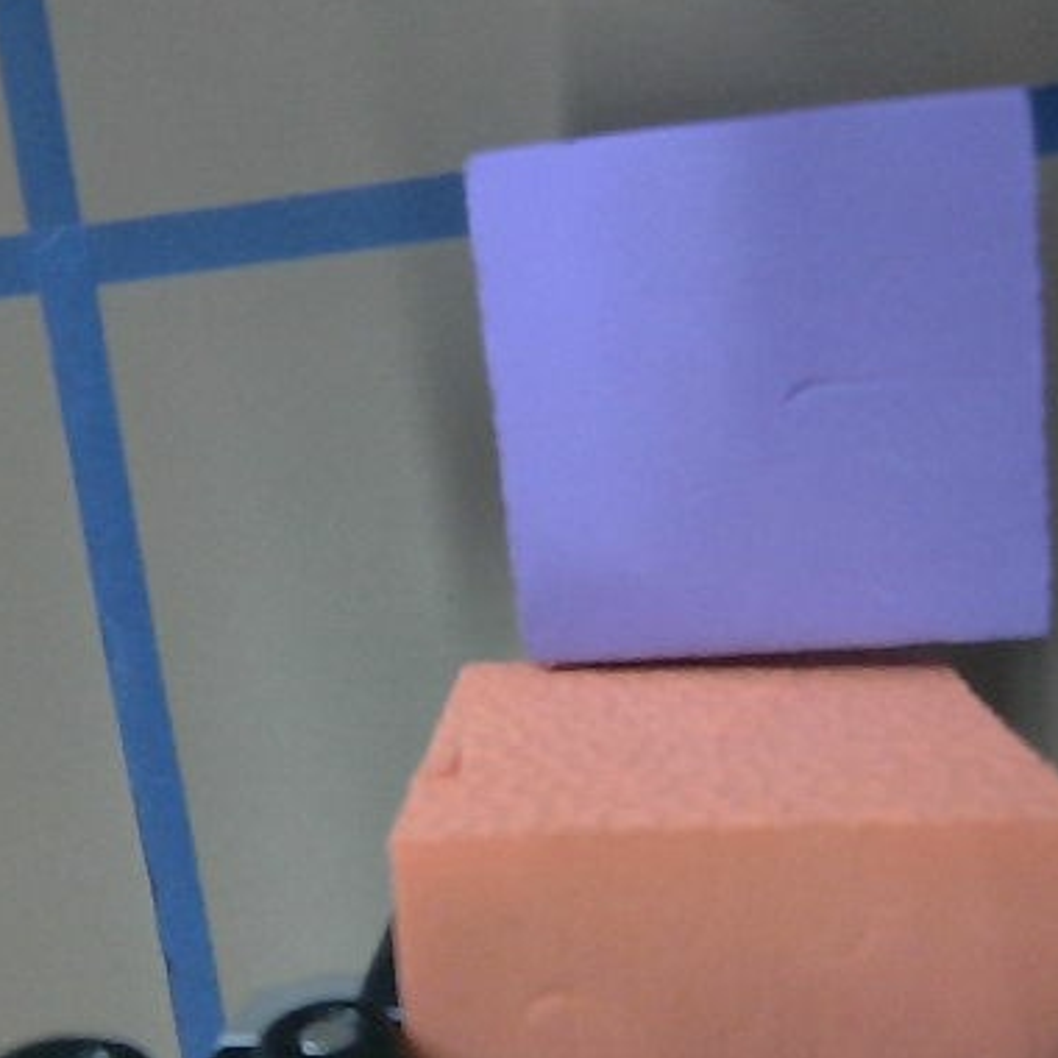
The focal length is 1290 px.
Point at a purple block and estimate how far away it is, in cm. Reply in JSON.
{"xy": [764, 413], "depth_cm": 13.8}
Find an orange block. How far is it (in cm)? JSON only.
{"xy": [753, 995], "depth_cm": 11.0}
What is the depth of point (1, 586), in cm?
21.6
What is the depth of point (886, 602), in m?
0.14
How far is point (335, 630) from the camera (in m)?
0.21
